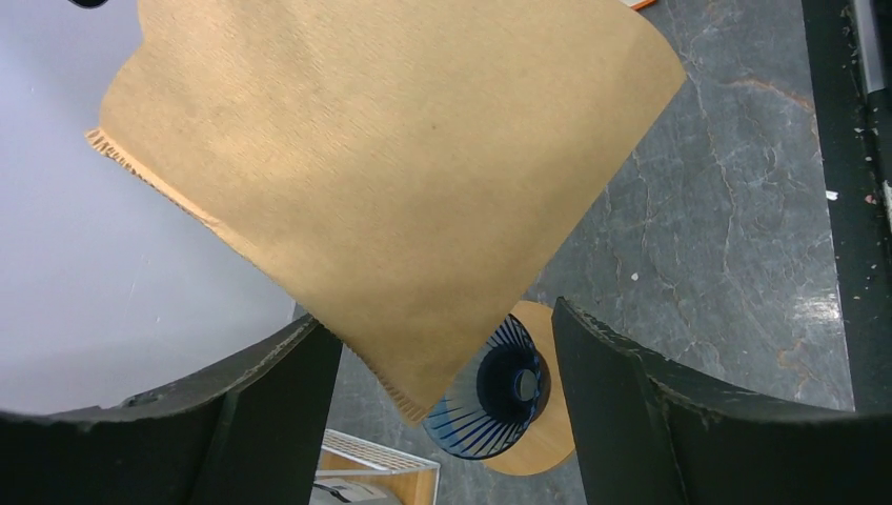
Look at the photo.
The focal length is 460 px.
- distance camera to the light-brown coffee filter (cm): 10
